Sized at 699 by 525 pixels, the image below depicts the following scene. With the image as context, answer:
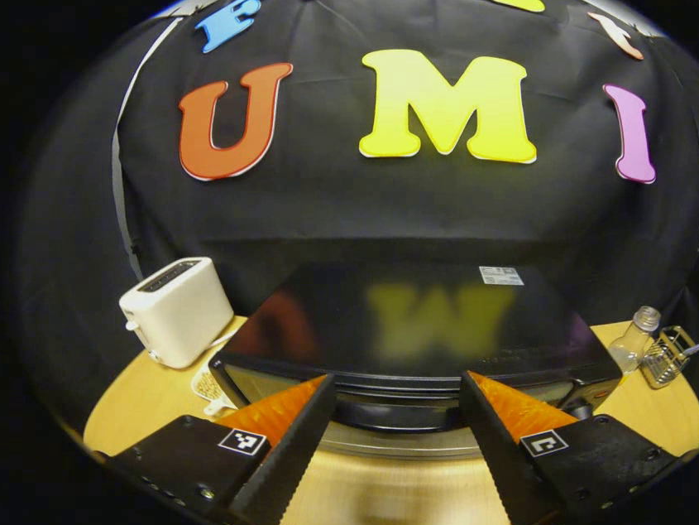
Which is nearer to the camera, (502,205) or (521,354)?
(521,354)

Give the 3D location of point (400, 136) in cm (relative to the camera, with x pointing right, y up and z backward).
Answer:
(8.2, 26.1, -42.3)

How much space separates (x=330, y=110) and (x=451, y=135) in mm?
234

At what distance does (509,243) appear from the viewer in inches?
16.97

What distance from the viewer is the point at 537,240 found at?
16.24 inches

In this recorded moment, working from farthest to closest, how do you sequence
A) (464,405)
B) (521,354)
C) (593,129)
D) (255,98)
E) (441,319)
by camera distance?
(255,98), (593,129), (441,319), (521,354), (464,405)

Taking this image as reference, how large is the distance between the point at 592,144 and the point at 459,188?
12.32 inches

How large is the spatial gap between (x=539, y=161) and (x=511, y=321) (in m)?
0.39

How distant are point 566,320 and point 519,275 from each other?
0.10 metres

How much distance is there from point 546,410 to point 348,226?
45.8 cm

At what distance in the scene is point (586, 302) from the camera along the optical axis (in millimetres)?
410

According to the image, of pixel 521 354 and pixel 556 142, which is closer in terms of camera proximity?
pixel 521 354

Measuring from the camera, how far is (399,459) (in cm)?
22.0

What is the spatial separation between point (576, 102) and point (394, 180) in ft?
1.43

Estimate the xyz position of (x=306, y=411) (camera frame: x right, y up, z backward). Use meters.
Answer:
(-0.023, -0.076, -0.102)

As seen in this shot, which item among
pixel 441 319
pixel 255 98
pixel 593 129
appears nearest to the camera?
pixel 441 319

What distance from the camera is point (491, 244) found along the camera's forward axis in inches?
17.38

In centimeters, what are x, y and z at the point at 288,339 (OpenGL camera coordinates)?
(-5.0, -6.7, -19.7)

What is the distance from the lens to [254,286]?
23.19 inches

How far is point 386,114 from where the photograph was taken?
413 mm

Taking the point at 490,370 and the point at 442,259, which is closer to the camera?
the point at 490,370

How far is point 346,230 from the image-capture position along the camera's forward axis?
19.70 inches

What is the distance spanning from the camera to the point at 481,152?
393 mm
